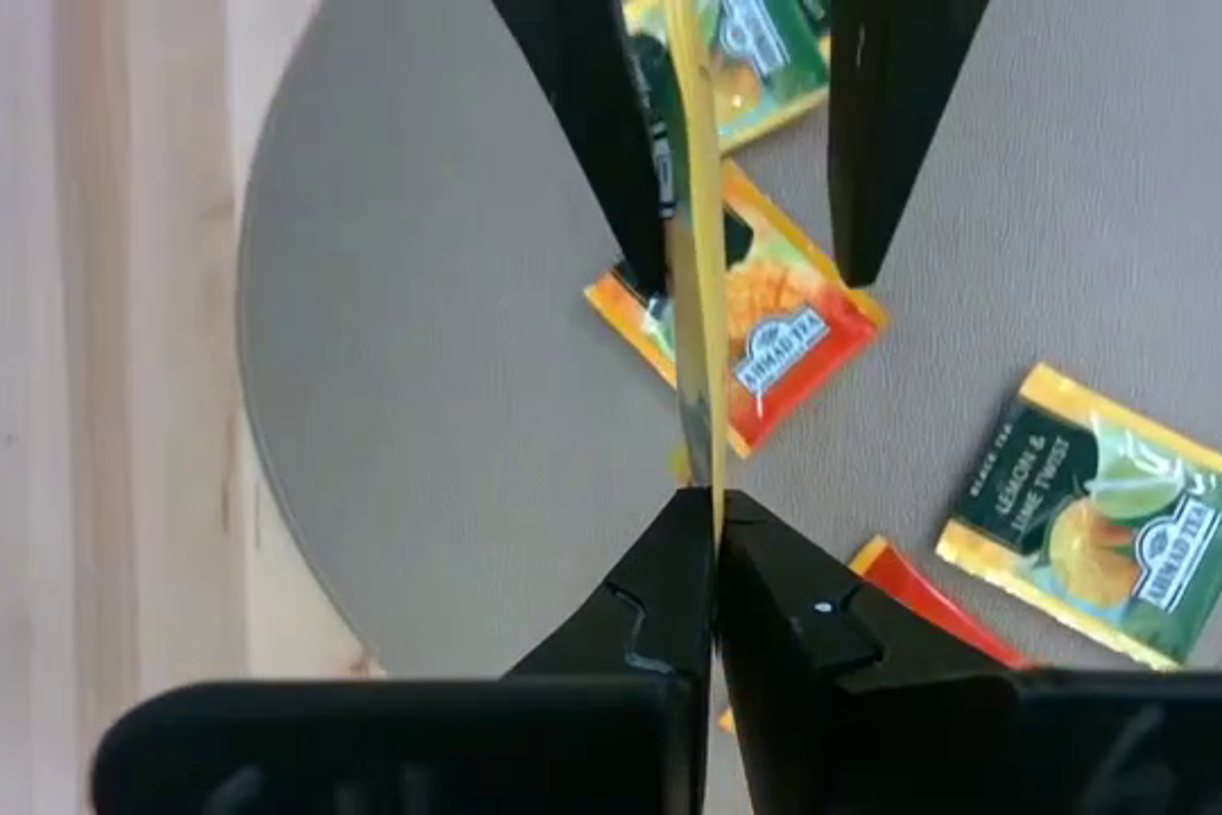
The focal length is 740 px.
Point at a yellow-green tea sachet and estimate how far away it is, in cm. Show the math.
Pixel: (1107, 512)
Endpoints: (1052, 617), (1155, 423)
Apparent span = √((1155 − 1052)² + (617 − 423)²) = 220 px
Real span ≈ 6.5 cm
Distance = focal length × real span ÷ apparent span = 740 × 6.5 ÷ 220 = 21.9 cm
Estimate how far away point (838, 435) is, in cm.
23.1
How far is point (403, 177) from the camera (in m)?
0.261
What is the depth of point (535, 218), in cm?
25.2
